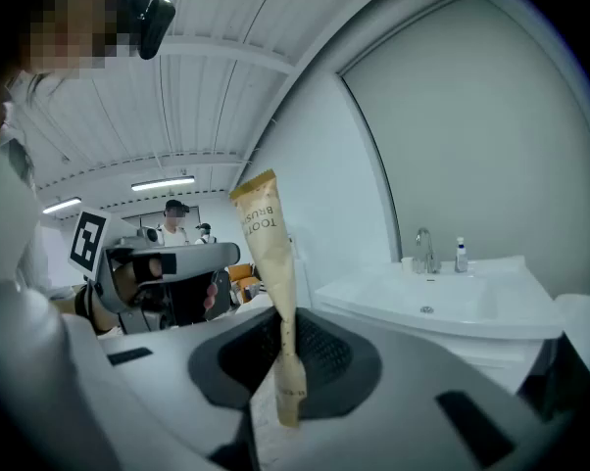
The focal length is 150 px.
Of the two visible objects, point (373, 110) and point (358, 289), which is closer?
point (358, 289)

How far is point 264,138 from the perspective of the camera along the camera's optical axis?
6.656ft

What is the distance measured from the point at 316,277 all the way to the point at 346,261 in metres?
0.47

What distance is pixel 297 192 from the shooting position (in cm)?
158.8

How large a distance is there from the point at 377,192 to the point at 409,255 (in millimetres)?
501

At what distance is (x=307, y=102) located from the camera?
3.973 feet

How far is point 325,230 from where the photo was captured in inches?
52.55

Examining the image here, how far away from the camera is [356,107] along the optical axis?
3.197ft

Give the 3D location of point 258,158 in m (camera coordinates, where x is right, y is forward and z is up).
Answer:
(-0.619, 2.285, 1.299)

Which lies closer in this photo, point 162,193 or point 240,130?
point 240,130

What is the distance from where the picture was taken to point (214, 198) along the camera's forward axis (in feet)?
12.21

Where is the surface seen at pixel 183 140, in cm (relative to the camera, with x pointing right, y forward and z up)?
(-162.7, 164.4, 138.4)

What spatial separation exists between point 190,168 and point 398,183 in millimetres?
3278

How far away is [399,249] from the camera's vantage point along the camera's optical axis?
953 millimetres

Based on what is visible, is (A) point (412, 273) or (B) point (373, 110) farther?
(B) point (373, 110)

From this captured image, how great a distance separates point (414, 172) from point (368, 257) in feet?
2.21

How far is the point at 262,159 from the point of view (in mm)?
2176
